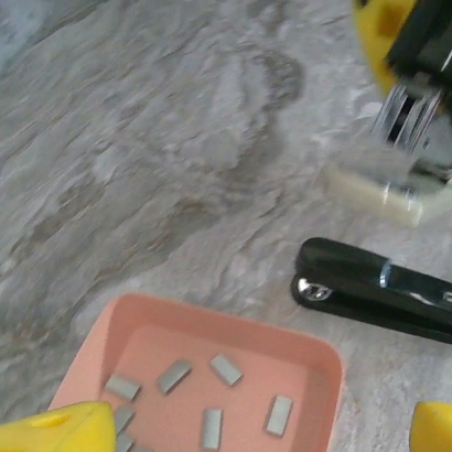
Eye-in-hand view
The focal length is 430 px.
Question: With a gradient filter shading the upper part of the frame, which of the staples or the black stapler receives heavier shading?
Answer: the black stapler

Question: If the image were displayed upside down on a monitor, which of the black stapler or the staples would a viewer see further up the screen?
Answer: the staples

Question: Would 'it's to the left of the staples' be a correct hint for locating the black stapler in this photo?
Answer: no

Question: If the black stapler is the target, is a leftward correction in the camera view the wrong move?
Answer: yes

